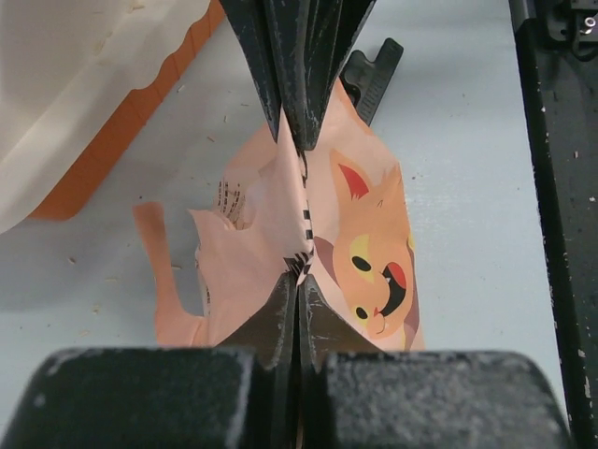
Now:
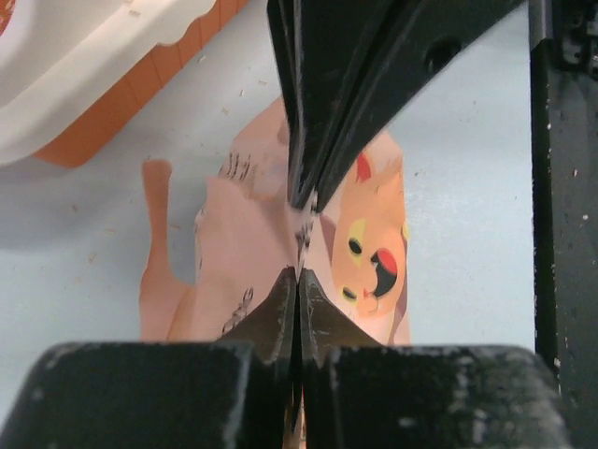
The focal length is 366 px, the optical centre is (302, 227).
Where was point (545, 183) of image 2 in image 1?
[546, 169]
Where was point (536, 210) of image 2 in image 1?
[541, 198]
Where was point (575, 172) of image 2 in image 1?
[576, 154]
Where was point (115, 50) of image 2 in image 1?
[88, 105]
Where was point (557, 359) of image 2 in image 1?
[581, 350]
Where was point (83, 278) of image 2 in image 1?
[91, 330]
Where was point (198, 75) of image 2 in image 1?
[179, 106]
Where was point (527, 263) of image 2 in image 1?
[538, 254]
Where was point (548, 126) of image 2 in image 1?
[543, 109]
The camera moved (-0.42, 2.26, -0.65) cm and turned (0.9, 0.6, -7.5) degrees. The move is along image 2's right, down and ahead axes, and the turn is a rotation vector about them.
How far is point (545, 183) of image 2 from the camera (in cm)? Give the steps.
Same point in image 1: (546, 169)
Lens distortion: small
With the camera's turn undone = (546, 169) rotated by (-0.9, -0.6, 7.5) degrees = (545, 207)
Shift in y = 207 - 183 = 24 px
Pixels from centre = 207 - 227 = -20 px
Depth = (focal length × move down - pixels from centre × move ahead) / shift = (366 × 2.26 - (-20) × (-0.65)) / 24 = (827.16 - 13) / 24 = 814.16 / 24 = 33.9 cm
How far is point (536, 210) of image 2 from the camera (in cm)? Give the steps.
Same point in image 1: (541, 198)
Lens distortion: small
With the camera's turn undone = (541, 198) rotated by (-0.9, -0.6, 7.5) degrees = (537, 235)
Shift in y = 235 - 210 = 25 px
Pixels from centre = 235 - 227 = 8 px
Depth = (focal length × move down - pixels from centre × move ahead) / shift = (366 × 2.26 - 8 × (-0.65)) / 25 = (827.16 - (-5.2)) / 25 = 832.36 / 25 = 33.3 cm
